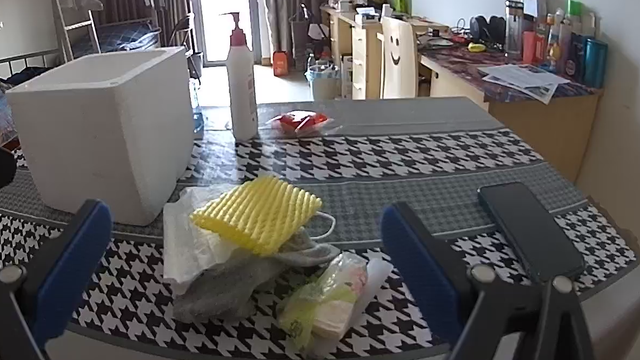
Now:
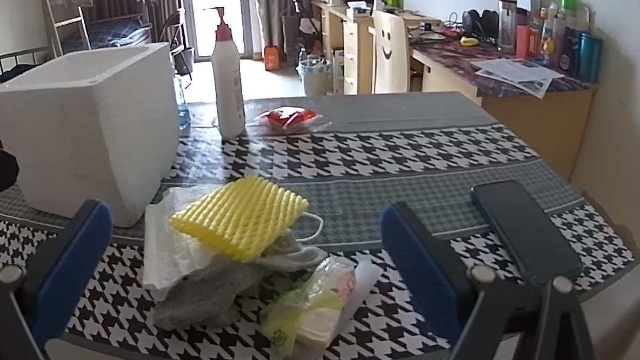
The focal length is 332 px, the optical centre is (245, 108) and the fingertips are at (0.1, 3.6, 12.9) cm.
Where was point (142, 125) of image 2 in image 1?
[160, 127]
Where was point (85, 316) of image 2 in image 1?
[103, 311]
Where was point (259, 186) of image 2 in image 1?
[275, 185]
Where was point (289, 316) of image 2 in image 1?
[304, 308]
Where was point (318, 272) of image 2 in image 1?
[332, 267]
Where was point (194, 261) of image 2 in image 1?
[215, 255]
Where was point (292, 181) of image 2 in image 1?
[305, 182]
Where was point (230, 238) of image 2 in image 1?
[249, 233]
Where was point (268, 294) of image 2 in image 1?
[283, 289]
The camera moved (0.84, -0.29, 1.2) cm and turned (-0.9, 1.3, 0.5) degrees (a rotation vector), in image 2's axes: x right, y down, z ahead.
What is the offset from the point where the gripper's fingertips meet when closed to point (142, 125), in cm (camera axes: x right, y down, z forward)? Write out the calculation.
Same point in image 1: (160, 127)
Lens distortion: too large to triangulate
Estimated depth ≈ 34.1 cm
Right of the camera ≈ -10.9 cm
Down from the camera ≈ 1.8 cm
From the fingertips = (right, down, depth) − fingertips = (-10.9, 1.8, 34.1) − (0.1, 3.6, 12.9) = (-11.0, -1.8, 21.2) cm
Would the fingertips close on that exact spot? no
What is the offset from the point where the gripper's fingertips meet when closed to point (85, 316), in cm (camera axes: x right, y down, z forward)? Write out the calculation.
Same point in image 1: (103, 311)
Lens distortion: too large to triangulate
Estimated depth ≈ 20.8 cm
Right of the camera ≈ -13.1 cm
Down from the camera ≈ 17.0 cm
From the fingertips = (right, down, depth) − fingertips = (-13.1, 17.0, 20.8) − (0.1, 3.6, 12.9) = (-13.2, 13.4, 7.9) cm
Would the fingertips close on that exact spot? no
